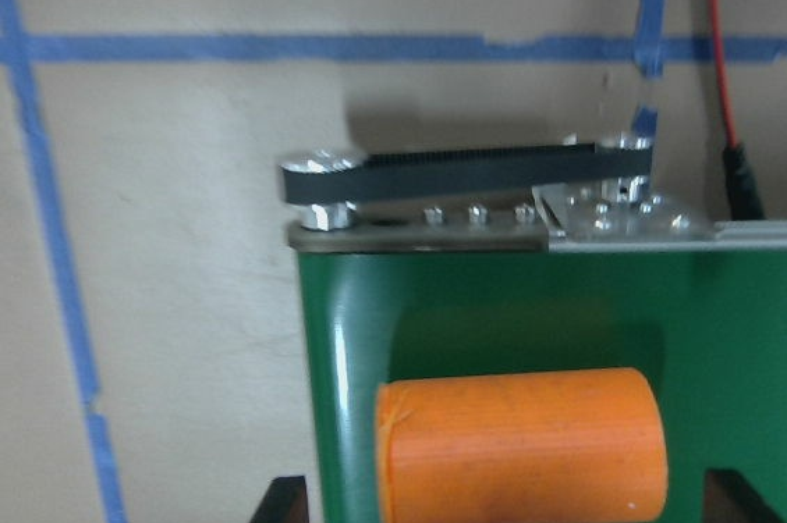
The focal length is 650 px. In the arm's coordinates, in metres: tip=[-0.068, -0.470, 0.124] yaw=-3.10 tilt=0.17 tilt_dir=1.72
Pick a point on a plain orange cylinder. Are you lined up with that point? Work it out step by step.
Plain orange cylinder: pixel (524, 447)
Spot straight below the gripper: (491, 428)
Error right in the image: about 0.009 m
Error up in the image: about -0.004 m
Image right, in the arm's axes = (cos(yaw), sin(yaw)) = (cos(-3.10), sin(-3.10)) = (-0.999, -0.042)
Image up, in the arm's axes = (-sin(yaw), cos(yaw)) = (0.042, -0.999)
Move = error right * image right + error up * image up = 0.009 * (-0.999, -0.042) + (-0.004) * (0.042, -0.999) = (-0.009, 0.004) m
Target = tip + move = (-0.068, -0.470) + (-0.009, 0.004) = (-0.077, -0.466) m
Distance to move = sqrt((-0.009)^2 + 0.004^2) = 0.010 m
Lined up (within 0.02 m)? 0.010 < 0.02, so yes
